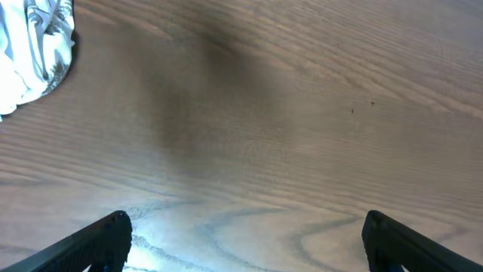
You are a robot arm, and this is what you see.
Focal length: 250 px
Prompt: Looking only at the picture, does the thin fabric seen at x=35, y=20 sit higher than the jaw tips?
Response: yes

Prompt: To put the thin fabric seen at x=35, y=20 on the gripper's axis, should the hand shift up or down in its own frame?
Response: up

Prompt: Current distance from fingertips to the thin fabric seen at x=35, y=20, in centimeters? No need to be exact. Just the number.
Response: 26

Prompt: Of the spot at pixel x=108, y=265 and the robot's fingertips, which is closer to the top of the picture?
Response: the robot's fingertips

